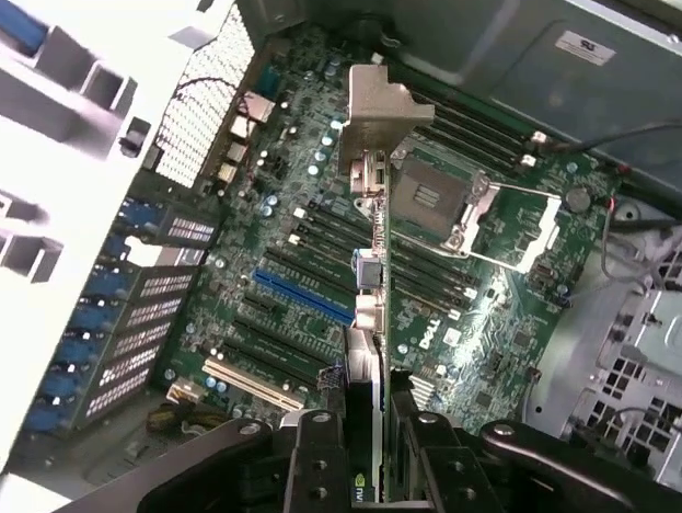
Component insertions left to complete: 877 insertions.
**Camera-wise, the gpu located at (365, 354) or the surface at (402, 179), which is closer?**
the gpu located at (365, 354)

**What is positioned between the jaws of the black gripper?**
An expansion card with a metal bracket, seen edge-on, is between the jaws of the black gripper.

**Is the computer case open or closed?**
The computer case is open, with its interior exposed.

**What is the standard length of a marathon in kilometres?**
A standard marathon is 42.195 kilometres long.

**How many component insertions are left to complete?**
There are 877 component insertions left to complete.

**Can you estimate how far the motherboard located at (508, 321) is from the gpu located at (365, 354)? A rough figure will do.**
246 millimeters

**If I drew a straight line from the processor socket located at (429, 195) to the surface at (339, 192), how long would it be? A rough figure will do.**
73 millimeters

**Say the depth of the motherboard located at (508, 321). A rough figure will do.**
352 millimeters

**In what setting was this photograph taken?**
The photograph was taken looking into the interior of a desktop computer or workstation chassis.

